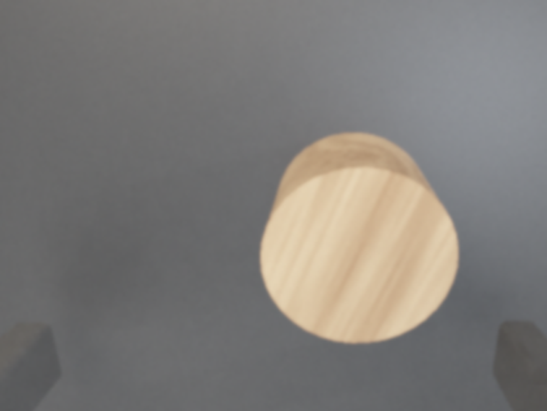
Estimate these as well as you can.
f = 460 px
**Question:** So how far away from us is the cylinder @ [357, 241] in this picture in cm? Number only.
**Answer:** 7.7

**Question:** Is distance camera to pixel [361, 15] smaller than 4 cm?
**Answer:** No.

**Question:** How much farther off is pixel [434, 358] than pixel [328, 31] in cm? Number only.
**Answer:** 2.5

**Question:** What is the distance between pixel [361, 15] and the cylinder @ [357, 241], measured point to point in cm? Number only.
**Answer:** 4.5

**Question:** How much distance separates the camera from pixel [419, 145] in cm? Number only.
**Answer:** 9.6

